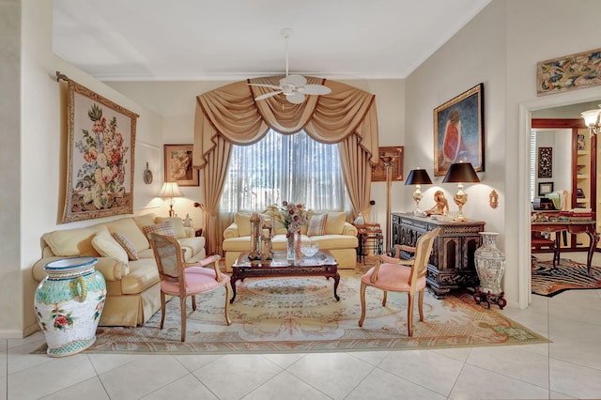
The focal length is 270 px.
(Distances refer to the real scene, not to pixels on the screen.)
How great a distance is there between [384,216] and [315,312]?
131 inches

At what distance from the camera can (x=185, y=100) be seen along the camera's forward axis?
18.9ft

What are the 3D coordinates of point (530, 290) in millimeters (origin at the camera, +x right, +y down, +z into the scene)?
(2700, 1066, 3227)

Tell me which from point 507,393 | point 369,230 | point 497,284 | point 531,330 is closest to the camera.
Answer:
point 507,393

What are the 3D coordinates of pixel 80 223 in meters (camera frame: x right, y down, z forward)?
(-2.80, 0.29, 3.48)

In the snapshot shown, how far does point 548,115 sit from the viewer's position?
5836 millimetres

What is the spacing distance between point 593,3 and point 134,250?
5.86m

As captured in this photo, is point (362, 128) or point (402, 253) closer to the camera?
point (402, 253)

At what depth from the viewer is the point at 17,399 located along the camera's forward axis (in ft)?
6.09

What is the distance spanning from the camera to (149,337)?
2.64 metres

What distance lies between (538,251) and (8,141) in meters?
8.74

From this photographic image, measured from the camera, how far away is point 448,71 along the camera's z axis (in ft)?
14.2

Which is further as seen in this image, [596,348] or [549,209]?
[549,209]

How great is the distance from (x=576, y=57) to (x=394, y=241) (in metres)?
3.29

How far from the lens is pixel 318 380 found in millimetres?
2035

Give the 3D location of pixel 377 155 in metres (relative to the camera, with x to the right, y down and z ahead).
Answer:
(1.63, -0.94, 5.76)

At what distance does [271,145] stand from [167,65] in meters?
2.47

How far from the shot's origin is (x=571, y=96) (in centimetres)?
287

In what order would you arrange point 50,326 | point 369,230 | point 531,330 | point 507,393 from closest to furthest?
point 507,393 < point 50,326 < point 531,330 < point 369,230

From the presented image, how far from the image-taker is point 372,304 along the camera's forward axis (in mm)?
3391

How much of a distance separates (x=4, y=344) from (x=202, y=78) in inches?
199

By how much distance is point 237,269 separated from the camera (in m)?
3.33

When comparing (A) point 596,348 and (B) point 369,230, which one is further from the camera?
(B) point 369,230
